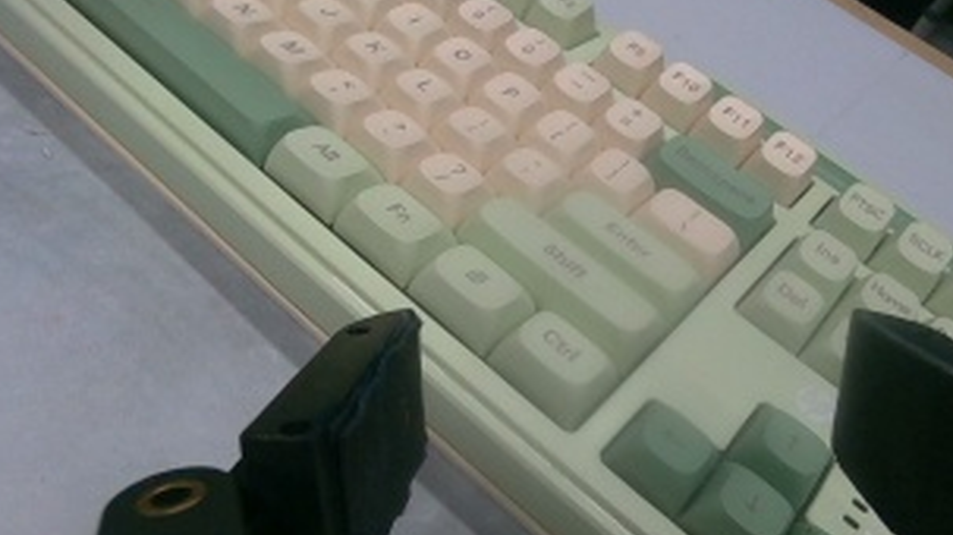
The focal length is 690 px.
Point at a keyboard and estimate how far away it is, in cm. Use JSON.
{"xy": [454, 155], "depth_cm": 16.5}
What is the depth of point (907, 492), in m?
0.088
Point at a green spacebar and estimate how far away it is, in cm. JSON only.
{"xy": [215, 80], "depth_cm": 15.9}
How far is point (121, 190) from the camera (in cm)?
16.6
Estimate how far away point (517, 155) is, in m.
0.170
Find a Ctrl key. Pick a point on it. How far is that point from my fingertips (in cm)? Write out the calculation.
Where the fingertips would meet: pixel (630, 389), depth ≈ 11.2 cm
Ctrl key: pixel (548, 360), depth ≈ 13.6 cm
Ahead = object depth − fingertip depth = 13.6 − 11.2 = 2.4 cm
Right of the fingertips ≈ -1.4 cm
Down from the fingertips ≈ -0.4 cm
Straight-line distance = √(ahead² + right² + down²) = √(2.4² + (-1.4)² + (-0.4)²) = 2.8 cm
